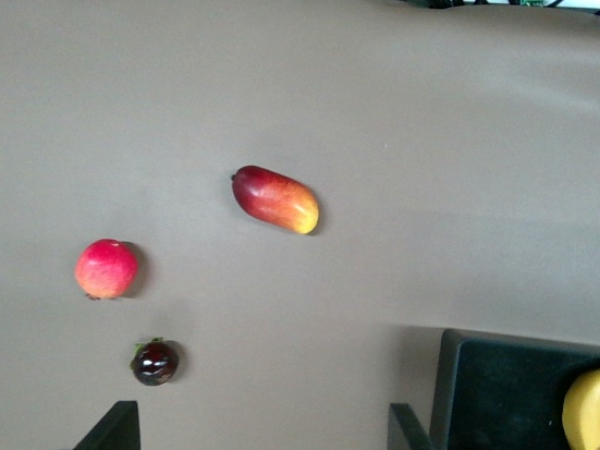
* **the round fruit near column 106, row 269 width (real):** 8.0 cm
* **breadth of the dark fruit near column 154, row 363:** 6.0 cm
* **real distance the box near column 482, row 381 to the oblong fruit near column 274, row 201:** 36.2 cm
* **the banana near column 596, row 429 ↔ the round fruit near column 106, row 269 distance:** 63.5 cm
